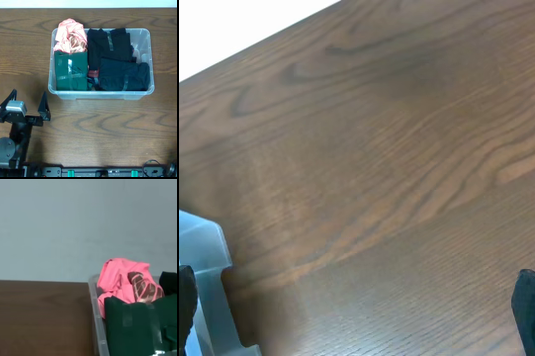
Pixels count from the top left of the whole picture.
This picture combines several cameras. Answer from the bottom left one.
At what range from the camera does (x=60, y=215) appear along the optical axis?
0.577 m

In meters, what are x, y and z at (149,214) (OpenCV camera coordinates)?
(0.176, -0.154, 0.597)

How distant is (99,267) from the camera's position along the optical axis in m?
0.653

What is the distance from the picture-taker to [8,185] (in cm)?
53.5

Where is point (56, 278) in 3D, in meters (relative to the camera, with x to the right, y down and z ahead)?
(-0.101, 0.033, 0.655)

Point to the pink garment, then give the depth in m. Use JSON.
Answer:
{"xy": [123, 280], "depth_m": 0.366}

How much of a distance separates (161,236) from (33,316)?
1.428 feet

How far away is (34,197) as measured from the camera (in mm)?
552

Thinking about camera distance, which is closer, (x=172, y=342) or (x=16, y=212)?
(x=172, y=342)

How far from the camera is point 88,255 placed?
24.90 inches

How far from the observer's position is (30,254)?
61.6 centimetres

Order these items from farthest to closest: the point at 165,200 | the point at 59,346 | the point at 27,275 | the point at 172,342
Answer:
the point at 27,275
the point at 165,200
the point at 59,346
the point at 172,342

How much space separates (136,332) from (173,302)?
75mm

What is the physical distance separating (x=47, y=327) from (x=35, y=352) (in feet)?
0.248

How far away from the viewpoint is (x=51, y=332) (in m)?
0.454

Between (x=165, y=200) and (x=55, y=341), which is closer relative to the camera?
(x=55, y=341)

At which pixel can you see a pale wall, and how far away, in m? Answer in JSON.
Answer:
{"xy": [47, 219], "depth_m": 0.578}

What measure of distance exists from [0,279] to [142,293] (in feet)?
1.520

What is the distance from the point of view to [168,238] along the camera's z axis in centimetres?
63.4
